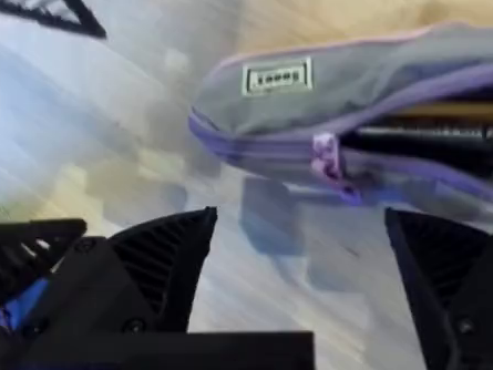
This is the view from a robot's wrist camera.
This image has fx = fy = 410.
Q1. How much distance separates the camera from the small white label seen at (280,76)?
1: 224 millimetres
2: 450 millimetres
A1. 1

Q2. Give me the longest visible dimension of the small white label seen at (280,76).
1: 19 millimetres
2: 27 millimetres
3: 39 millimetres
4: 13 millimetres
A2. 3

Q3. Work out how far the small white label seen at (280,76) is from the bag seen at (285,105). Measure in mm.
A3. 25 millimetres

